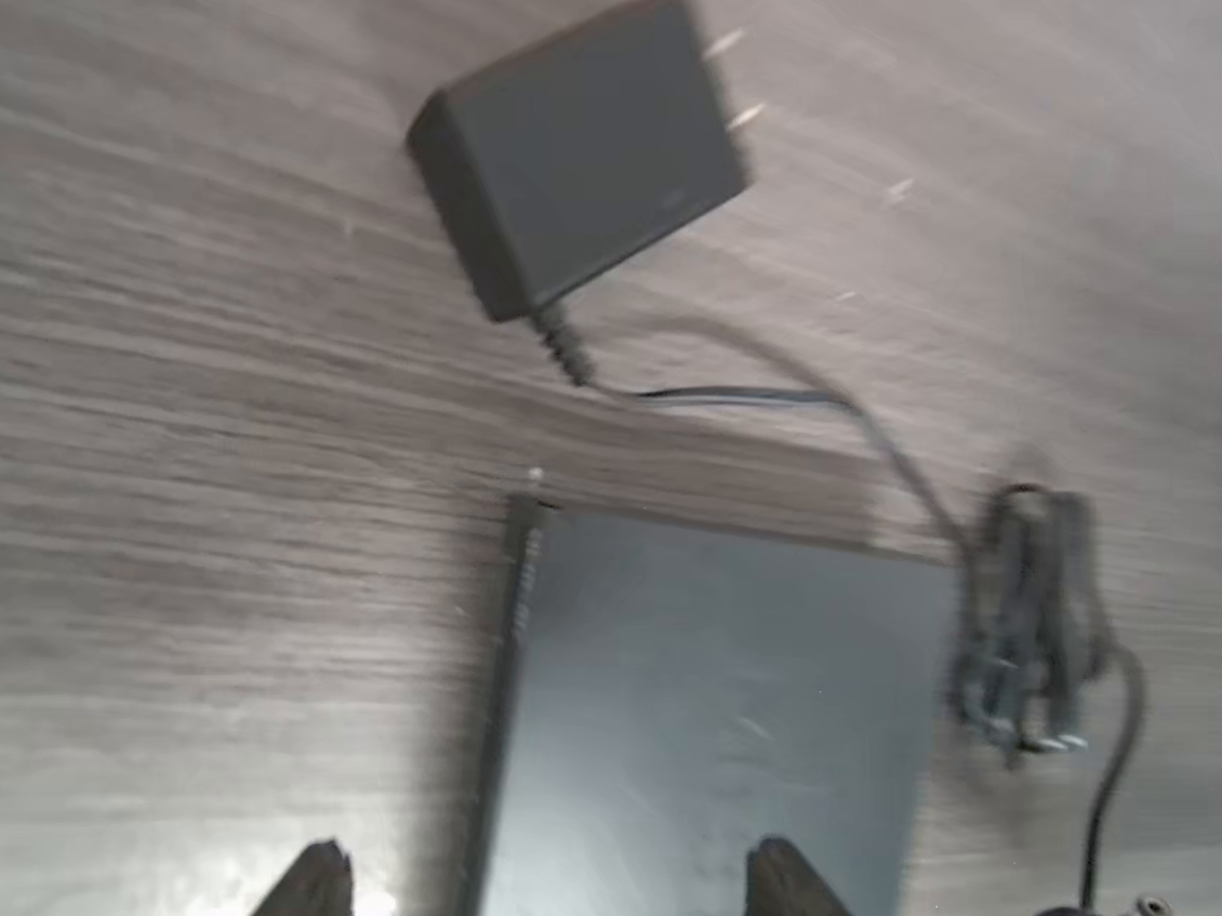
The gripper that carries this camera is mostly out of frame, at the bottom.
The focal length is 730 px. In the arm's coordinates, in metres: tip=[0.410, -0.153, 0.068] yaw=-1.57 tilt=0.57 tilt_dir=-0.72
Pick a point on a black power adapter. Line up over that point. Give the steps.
Black power adapter: at (569, 147)
Where the gripper would land: (426, 738)
Gap right in the picture: about 0.016 m
Gap up in the picture: about 0.099 m
Picture right, in the arm's axes = (cos(yaw), sin(yaw)) = (cos(-1.57), sin(-1.57)) = (0.001, -1.000)
Picture up, in the arm's axes = (-sin(yaw), cos(yaw)) = (1.000, 0.001)
Move = gap right * picture right + gap up * picture up = 0.016 * (0.001, -1.000) + 0.099 * (1.000, 0.001) = (0.099, -0.016) m
New position = tip + move = (0.410, -0.153) + (0.099, -0.016) = (0.509, -0.169) m
Distance to move = sqrt(0.099^2 + (-0.016)^2) = 0.100 m
Lined up to begin with (within 0.02 m)? 0.100 >= 0.02, so no
